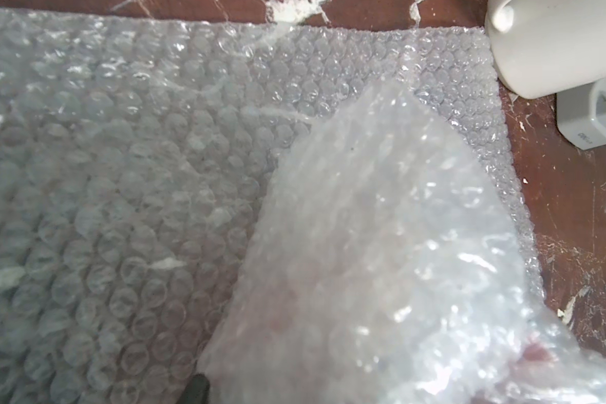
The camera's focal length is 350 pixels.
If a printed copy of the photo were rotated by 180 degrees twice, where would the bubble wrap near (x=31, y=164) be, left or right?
Left
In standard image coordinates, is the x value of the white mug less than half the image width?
No
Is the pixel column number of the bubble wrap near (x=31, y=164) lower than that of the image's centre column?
Yes
